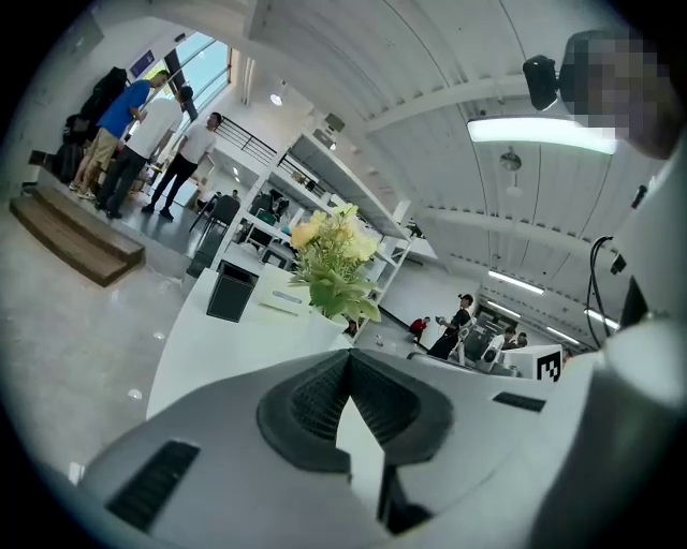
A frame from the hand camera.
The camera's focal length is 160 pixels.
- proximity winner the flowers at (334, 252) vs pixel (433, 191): flowers at (334, 252)
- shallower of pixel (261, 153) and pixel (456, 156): pixel (456, 156)
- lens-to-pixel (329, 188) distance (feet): 6.4
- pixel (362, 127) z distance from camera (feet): 5.5
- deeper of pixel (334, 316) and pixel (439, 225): pixel (439, 225)
